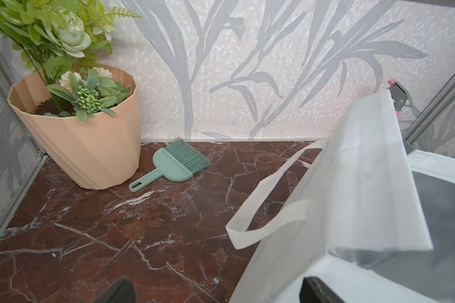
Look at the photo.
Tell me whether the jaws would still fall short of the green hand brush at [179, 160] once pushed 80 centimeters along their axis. nope
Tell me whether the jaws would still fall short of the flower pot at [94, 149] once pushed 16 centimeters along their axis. yep
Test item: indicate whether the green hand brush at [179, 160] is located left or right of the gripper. It's left for the green hand brush at [179, 160].
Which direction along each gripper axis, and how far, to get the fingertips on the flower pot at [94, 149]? The fingertips will meet the flower pot at [94, 149] after a gripper-frame move of 0.211 meters to the left, 0.035 meters down and 0.268 meters forward.
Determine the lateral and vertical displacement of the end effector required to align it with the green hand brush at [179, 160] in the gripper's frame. It's 0.096 meters to the left and 0.117 meters down in the gripper's frame.
